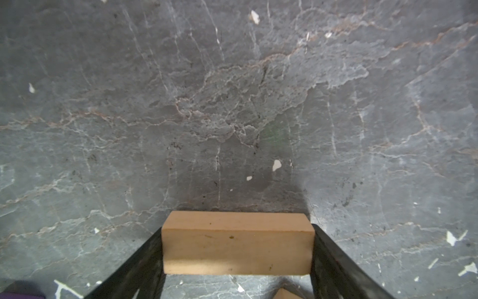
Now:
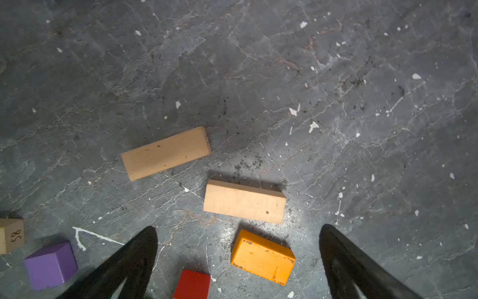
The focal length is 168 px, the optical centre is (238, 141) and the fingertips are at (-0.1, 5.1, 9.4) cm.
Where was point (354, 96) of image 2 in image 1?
out of view
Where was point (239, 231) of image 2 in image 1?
out of view
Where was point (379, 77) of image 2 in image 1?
out of view
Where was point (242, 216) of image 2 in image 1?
out of view
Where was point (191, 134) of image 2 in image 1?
[294, 238]
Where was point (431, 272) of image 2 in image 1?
out of view
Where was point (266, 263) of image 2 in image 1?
out of view
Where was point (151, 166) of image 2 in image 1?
[207, 262]
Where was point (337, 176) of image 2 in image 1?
out of view
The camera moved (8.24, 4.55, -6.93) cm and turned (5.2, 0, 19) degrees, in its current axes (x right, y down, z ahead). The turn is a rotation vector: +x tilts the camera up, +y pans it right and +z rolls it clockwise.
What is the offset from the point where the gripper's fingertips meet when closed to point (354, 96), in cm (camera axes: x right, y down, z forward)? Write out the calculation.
Same point in image 1: out of view, so can't triangulate
Depth by eye: about 16.5 cm
Right of the camera: about 11.4 cm
Down from the camera: about -4.1 cm
From the fingertips = (right, down, depth) - fingertips = (11.4, -4.1, 16.5) - (-0.1, 5.1, 9.4) = (11.5, -9.2, 7.1) cm
Would closing now pinch that exact spot? no
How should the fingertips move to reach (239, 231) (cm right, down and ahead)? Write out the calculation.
Same point in image 1: out of view, so can't triangulate
Depth by eye: about 17.3 cm
Right of the camera: about 0.1 cm
Down from the camera: about 8.6 cm
From the fingertips = (right, down, depth) - fingertips = (0.1, 8.6, 17.3) - (-0.1, 5.1, 9.4) = (0.2, 3.5, 7.9) cm
Would closing now pinch that exact spot? no
